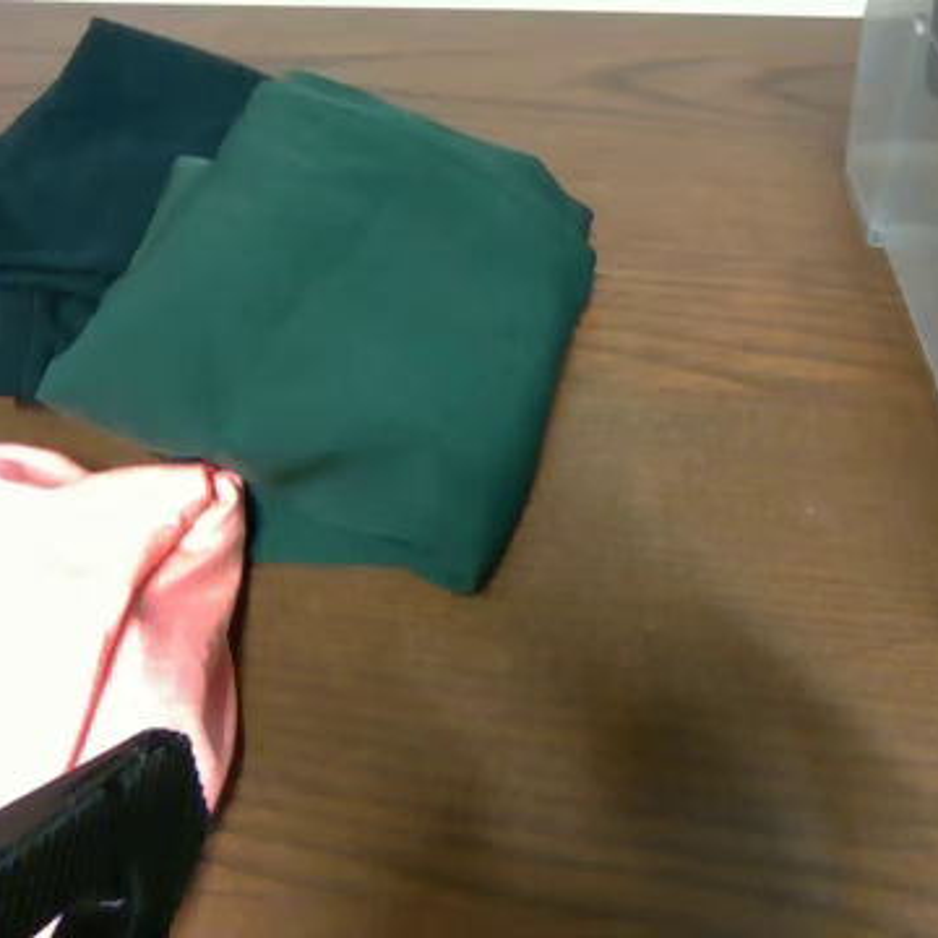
1. Should the camera pan left to bring the green garment @ (324,342) to the centre of the shot?
yes
2. If you had to point to where the green garment @ (324,342) isn't, would you point left or right of centre?
right
